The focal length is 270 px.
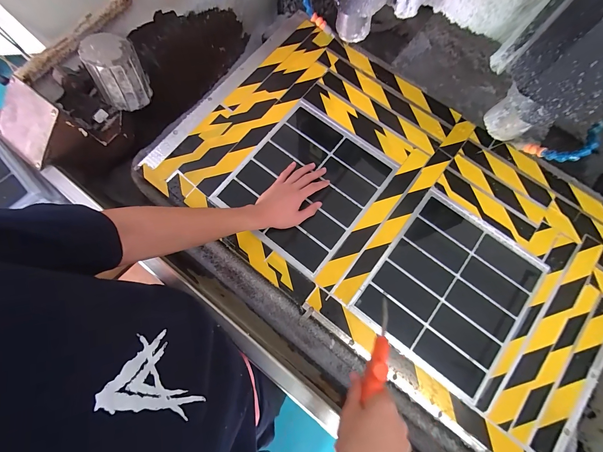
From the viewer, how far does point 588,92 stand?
0.330 m

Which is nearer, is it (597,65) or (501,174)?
(597,65)

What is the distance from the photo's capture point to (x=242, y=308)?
0.722 metres

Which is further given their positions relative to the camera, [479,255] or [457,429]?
[479,255]

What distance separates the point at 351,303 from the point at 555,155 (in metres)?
0.437

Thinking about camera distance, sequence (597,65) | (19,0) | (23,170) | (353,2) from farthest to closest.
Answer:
(19,0) → (23,170) → (353,2) → (597,65)

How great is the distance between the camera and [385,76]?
26.09 inches

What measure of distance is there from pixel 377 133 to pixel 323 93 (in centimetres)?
17.0

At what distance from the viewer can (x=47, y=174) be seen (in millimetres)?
535

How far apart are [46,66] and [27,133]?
144 millimetres

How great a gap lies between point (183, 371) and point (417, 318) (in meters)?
0.432

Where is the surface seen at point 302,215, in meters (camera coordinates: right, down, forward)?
(0.002, -0.022, 0.550)

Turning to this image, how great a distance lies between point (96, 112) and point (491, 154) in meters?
0.898

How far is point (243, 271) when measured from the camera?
0.569 meters

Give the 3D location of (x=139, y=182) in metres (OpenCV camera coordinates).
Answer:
(-0.378, -0.102, 0.618)

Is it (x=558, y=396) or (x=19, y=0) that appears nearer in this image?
(x=558, y=396)

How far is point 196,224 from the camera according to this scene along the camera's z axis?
43.6 centimetres

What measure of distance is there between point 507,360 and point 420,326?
0.555 ft

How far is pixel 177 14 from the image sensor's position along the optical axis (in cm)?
70.9

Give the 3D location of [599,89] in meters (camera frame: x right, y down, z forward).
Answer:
(0.362, -0.166, 0.322)

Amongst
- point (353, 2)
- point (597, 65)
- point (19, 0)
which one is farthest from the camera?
point (19, 0)

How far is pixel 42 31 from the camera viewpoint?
102.7cm

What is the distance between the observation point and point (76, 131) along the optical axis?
21.48 inches
